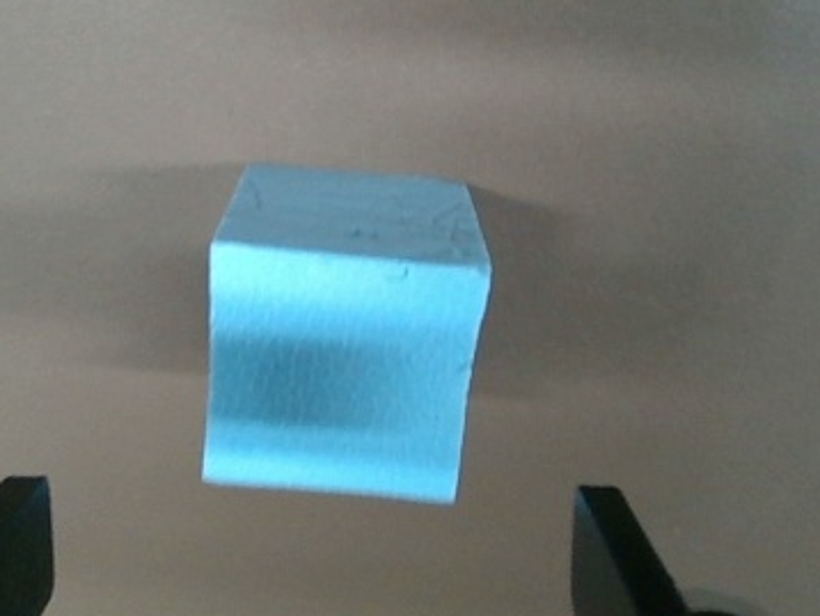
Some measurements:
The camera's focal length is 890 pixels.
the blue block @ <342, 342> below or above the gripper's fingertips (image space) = above
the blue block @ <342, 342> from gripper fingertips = 3.9 cm
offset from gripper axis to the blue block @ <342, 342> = 0.5 cm to the right, 3.1 cm up
